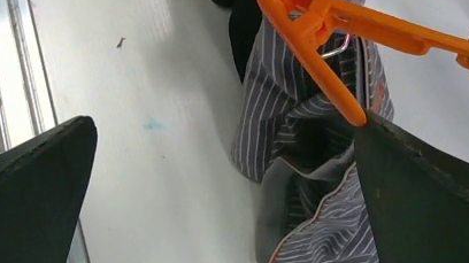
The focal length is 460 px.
<question>To centre the orange clip at (327, 15) in the shot, which way should the camera pan, left or right?</question>
<answer>right</answer>
<question>In top-left-origin pixel coordinates, would checking whether the y of the grey-striped cloth underwear at (294, 145) is below the y of the orange clip at (327, 15) numerically return true?</question>
<answer>no</answer>
<question>If I nudge the grey-striped cloth underwear at (294, 145) horizontally to increase its separation from the gripper, does it move left or right?</question>
<answer>right</answer>
<question>In a nearest-first ordering of the grey-striped cloth underwear at (294, 145) and the orange clip at (327, 15) by distance from the camera, would placing the orange clip at (327, 15) first be correct or wrong?</question>
<answer>correct</answer>
<question>Which of the orange clip at (327, 15) or the grey-striped cloth underwear at (294, 145) would a ball rolled straight from the camera at constant speed hit first, if aimed at each in turn?</question>
<answer>the orange clip</answer>
<question>To centre the orange clip at (327, 15) by trimming the frame, which side should I trim, left or right?</question>
<answer>left</answer>
